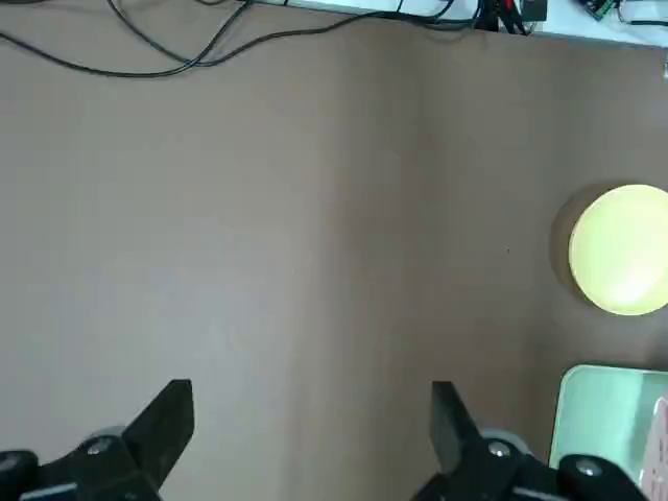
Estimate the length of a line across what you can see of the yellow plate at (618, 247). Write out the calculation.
Physical span ≈ 17.9 cm
Edges: (618, 188), (618, 313)
Span in the image = 313 - 188 = 125 px
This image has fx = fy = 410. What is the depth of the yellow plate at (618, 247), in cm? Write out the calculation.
Distance from the camera = focal length · physical span / span in the image = 410 · 17.9 / 125 = 58.7 cm
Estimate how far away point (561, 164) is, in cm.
57.4
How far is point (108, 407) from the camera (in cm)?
55.1
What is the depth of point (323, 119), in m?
0.55
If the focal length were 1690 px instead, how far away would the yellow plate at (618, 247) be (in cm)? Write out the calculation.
Distance from the camera = focal length · physical span / span in the image = 1690 · 17.9 / 125 = 242.0 cm
